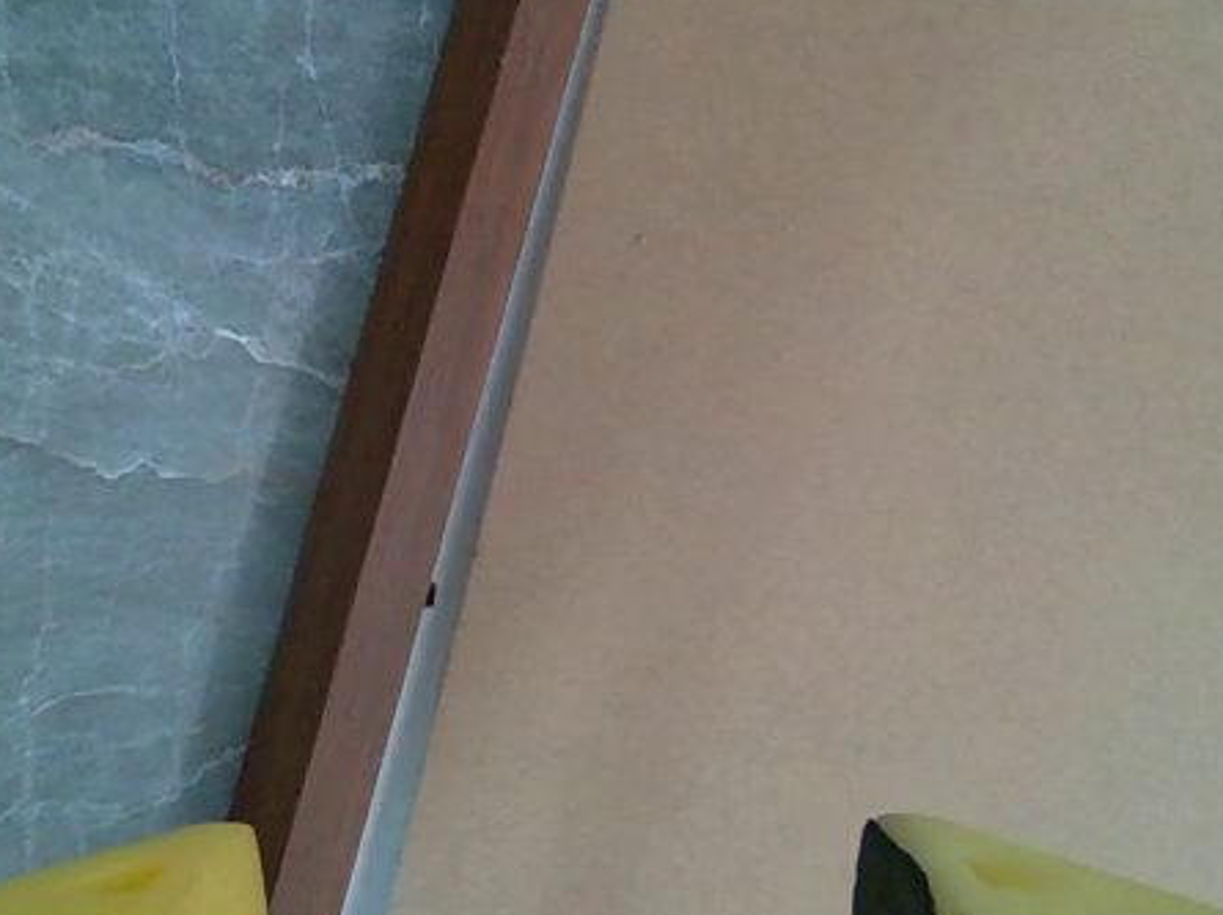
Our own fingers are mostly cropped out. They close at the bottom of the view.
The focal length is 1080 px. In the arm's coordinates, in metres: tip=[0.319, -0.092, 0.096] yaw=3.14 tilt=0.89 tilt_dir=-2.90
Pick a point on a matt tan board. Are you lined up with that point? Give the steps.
Matt tan board: pixel (971, 457)
Going straight down, the gripper lands at: (86, 632)
Gap right in the picture ~ 0.150 m
Gap up in the picture ~ 0.004 m
Picture right, in the arm's axes = (cos(yaw), sin(yaw)) = (cos(3.14), sin(3.14)) = (-1.000, 0.002)
Picture up, in the arm's axes = (-sin(yaw), cos(yaw)) = (-0.002, -1.000)
Move = gap right * picture right + gap up * picture up = 0.150 * (-1.000, 0.002) + 0.004 * (-0.002, -1.000) = (-0.150, -0.004) m
New position = tip + move = (0.319, -0.092) + (-0.150, -0.004) = (0.169, -0.096) m
Length of the move = sqrt((-0.150)**2 + (-0.004)**2) = 0.150 m
Lined up (within 0.02 m)? 0.150 >= 0.02, so no
